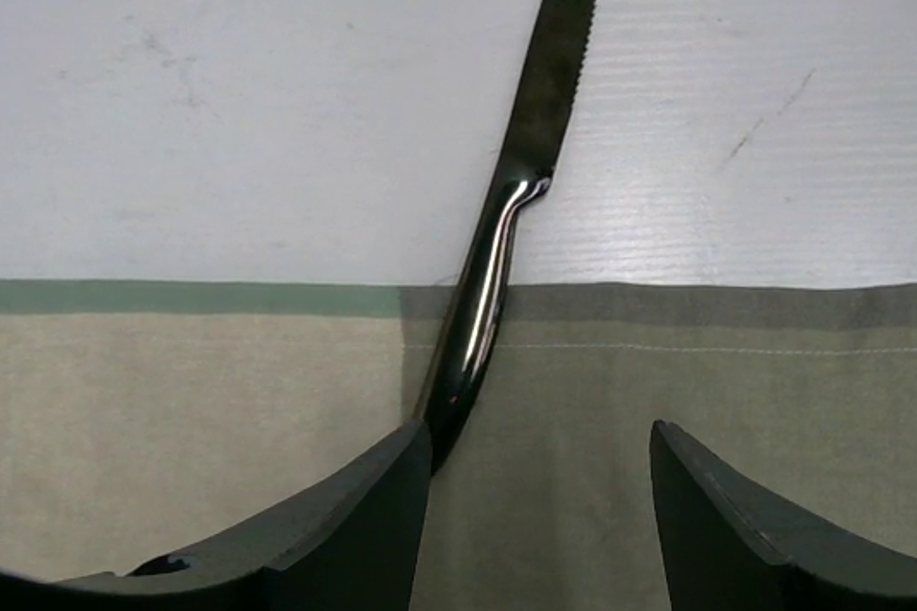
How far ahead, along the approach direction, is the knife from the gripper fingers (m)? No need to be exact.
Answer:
0.13 metres
